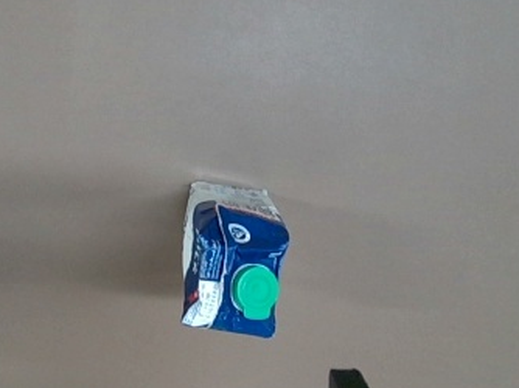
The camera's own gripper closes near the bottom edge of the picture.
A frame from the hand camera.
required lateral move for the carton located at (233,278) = right
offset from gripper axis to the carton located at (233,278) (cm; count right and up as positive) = [4, -5]
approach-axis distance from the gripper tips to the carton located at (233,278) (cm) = 24
